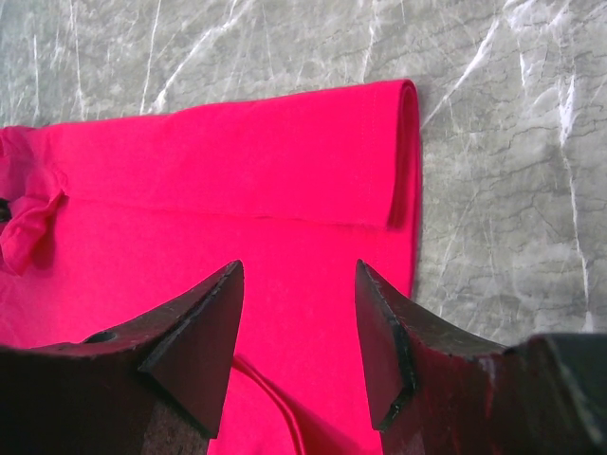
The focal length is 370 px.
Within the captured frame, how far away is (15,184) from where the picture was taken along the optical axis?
49.0 cm

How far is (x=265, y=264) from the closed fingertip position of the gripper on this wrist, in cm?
12.4

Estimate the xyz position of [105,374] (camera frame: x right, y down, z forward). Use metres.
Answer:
(-0.029, 0.021, 0.052)

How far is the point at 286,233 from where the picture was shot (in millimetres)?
257

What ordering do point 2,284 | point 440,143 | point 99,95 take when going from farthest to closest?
point 2,284, point 99,95, point 440,143

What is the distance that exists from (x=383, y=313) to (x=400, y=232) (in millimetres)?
126

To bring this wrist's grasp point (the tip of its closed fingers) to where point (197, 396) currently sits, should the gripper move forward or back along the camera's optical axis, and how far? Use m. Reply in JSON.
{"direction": "back", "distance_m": 0.058}

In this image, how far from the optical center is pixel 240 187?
0.27 meters

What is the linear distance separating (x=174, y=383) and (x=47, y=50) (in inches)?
21.43

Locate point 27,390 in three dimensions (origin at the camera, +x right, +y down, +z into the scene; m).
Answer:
(-0.033, 0.019, 0.042)

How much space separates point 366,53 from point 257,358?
0.22 meters

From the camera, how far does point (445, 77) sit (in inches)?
7.91

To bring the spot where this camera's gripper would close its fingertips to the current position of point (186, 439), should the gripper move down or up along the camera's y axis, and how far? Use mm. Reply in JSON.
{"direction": "down", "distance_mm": 30}

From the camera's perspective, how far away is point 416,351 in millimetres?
67

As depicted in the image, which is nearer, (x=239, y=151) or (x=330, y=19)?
(x=330, y=19)

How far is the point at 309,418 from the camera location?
25.0 cm

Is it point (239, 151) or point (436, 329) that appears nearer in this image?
point (436, 329)

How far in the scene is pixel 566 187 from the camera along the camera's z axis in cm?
17.3

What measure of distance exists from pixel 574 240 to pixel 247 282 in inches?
8.10

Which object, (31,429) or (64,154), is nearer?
(31,429)

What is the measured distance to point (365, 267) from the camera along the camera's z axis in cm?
13.6

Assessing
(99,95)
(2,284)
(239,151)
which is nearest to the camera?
(239,151)

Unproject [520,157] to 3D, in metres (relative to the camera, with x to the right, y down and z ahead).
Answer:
(0.103, -0.033, 0.183)

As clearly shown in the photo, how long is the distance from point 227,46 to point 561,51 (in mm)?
224

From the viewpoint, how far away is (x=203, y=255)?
0.999 feet

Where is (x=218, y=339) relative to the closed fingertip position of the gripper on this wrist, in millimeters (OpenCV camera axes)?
(-22, 15, -39)

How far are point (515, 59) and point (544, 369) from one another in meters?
0.20
